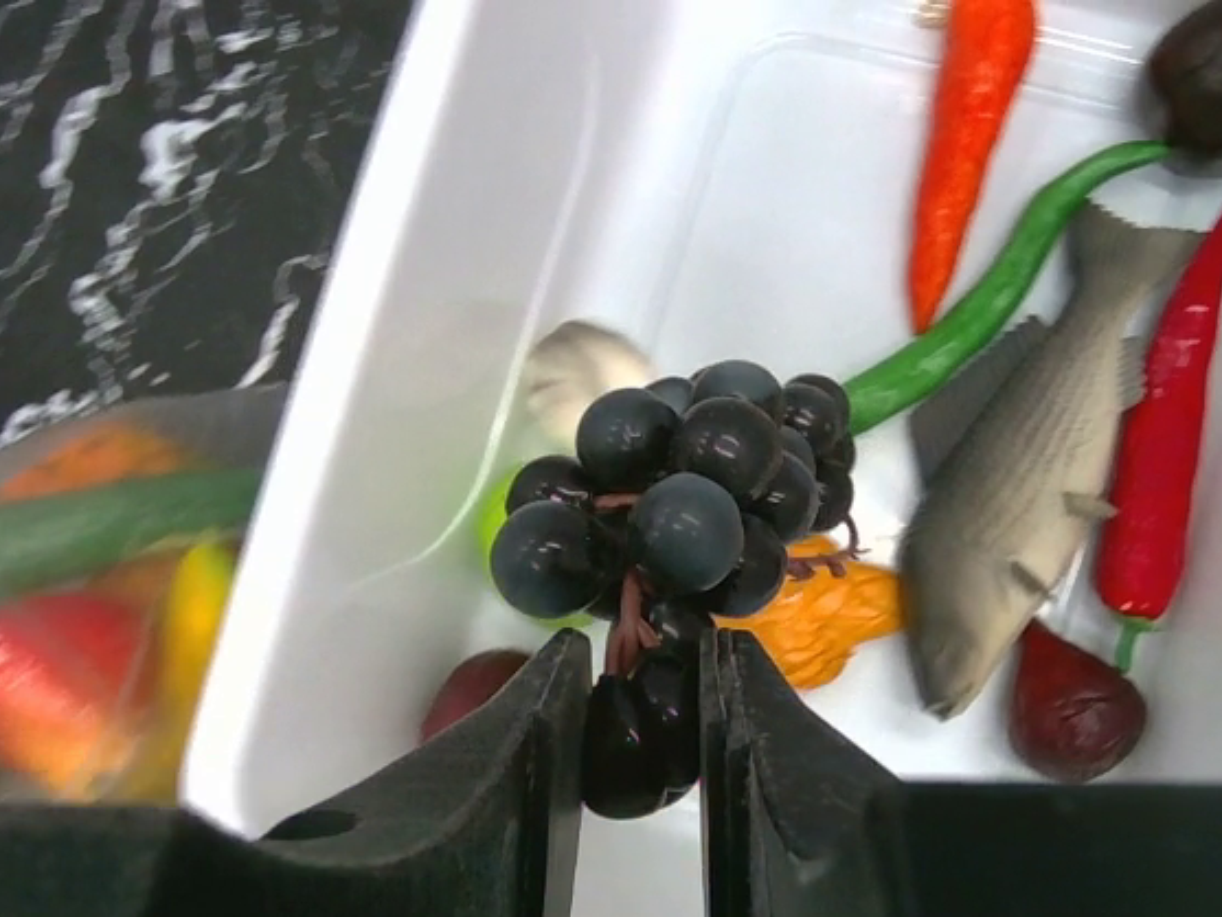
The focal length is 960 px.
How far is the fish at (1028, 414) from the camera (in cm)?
37.9
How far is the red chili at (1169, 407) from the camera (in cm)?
35.9
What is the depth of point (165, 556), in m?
0.322
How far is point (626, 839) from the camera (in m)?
0.375
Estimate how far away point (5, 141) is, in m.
0.457
